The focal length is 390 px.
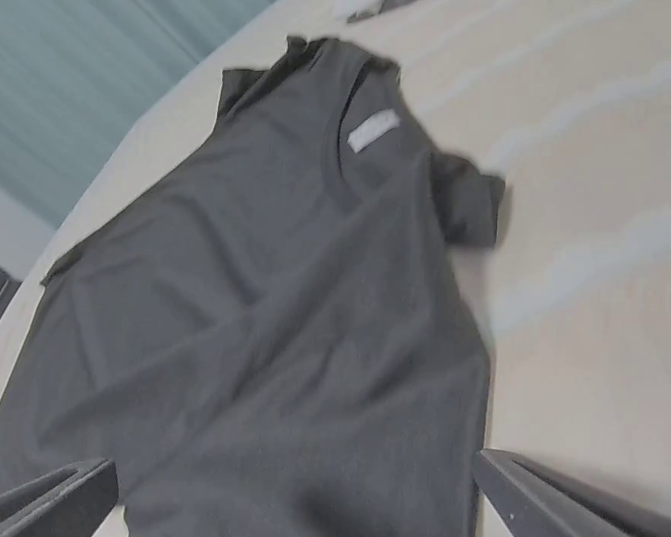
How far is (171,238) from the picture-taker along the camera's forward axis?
1.095ft

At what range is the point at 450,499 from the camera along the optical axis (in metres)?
0.096

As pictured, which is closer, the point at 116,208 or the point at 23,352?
the point at 23,352

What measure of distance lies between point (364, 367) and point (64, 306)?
465mm

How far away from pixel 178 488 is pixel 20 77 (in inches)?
91.19

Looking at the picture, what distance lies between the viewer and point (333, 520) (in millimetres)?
110

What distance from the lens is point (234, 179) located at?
322 millimetres

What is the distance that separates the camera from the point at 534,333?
0.377 feet

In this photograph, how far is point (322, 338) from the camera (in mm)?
160

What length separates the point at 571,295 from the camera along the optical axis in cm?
11.3

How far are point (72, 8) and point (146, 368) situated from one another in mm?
1929

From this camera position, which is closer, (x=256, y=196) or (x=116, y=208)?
(x=256, y=196)

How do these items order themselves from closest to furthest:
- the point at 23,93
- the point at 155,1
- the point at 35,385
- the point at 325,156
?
the point at 325,156 < the point at 35,385 < the point at 155,1 < the point at 23,93

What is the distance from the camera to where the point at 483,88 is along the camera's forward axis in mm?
204

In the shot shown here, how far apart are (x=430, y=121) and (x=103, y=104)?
207.4cm

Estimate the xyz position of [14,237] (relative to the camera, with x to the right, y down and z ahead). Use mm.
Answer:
(-2017, -196, 1985)

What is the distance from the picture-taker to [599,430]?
8.9 centimetres

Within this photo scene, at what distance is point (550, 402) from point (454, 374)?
29 millimetres

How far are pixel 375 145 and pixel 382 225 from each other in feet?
0.263

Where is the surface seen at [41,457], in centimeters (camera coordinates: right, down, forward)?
(-22.9, 15.3, 24.1)

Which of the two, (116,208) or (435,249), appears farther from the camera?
(116,208)

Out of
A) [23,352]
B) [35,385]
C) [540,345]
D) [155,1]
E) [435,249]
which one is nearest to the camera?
[540,345]

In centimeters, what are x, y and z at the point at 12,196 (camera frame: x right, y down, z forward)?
(-213.3, -48.5, 206.7)
